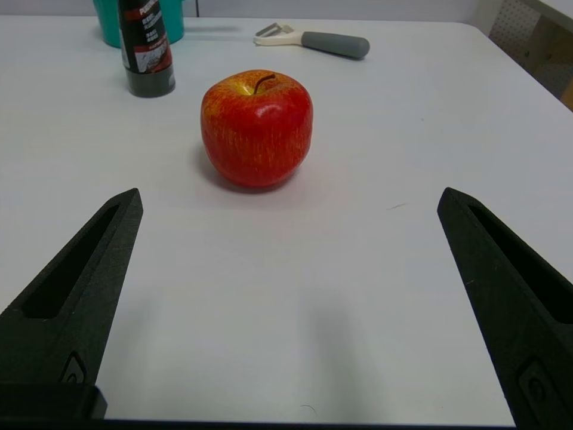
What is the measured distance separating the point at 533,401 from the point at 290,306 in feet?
0.466

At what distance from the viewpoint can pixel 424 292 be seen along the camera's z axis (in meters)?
0.224

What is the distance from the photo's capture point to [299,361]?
7.46 inches

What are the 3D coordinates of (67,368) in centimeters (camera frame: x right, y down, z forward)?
(-4.0, 2.8, 6.7)

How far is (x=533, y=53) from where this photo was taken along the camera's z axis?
82.9 cm

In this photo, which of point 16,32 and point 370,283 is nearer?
point 370,283

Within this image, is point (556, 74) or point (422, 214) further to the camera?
point (556, 74)

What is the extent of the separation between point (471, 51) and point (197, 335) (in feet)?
1.611

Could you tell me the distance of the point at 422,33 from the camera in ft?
1.792

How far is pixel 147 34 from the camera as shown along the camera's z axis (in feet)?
1.095

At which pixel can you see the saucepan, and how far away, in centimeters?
[106,24], 45.8 centimeters

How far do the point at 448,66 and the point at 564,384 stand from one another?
46.0 centimetres

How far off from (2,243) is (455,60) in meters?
0.497

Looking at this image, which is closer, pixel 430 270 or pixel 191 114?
pixel 430 270

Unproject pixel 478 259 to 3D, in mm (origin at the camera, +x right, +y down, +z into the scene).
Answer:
(47, 11, 99)

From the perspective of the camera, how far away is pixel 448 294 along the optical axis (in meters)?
0.224

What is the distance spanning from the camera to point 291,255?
238 millimetres

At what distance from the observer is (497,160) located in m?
0.325
